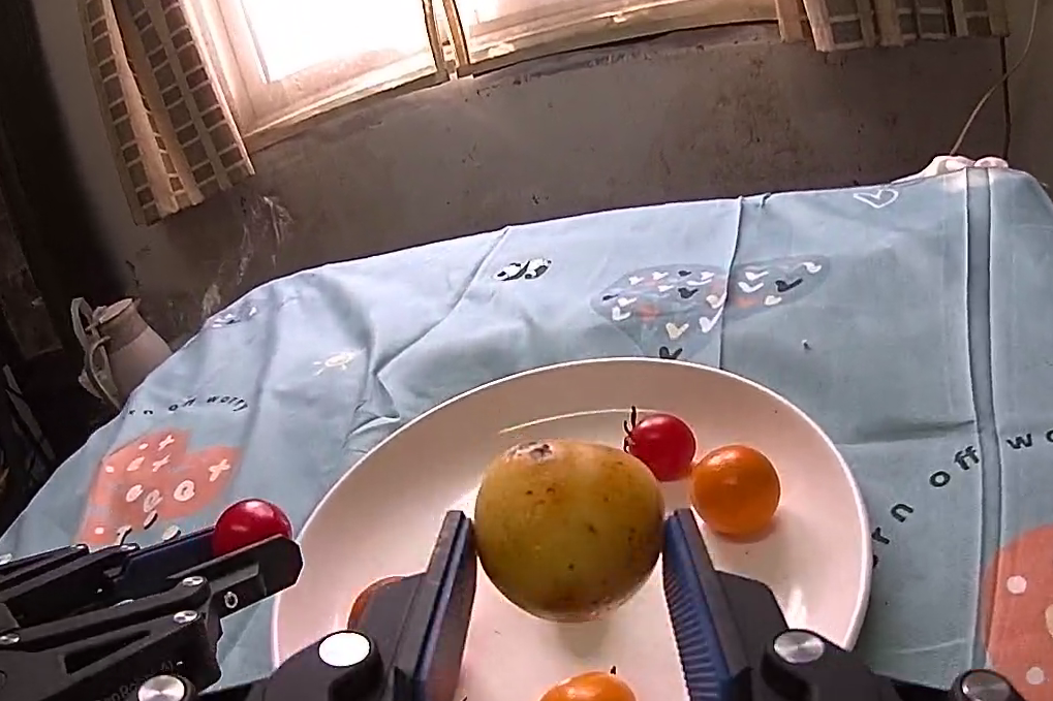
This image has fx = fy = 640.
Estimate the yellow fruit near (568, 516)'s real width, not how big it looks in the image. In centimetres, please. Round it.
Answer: It's about 4 cm across.
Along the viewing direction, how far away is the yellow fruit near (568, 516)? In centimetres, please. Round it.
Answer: Estimated at 11 cm.
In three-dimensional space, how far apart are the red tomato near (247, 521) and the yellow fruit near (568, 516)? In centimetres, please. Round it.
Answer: About 15 cm apart.
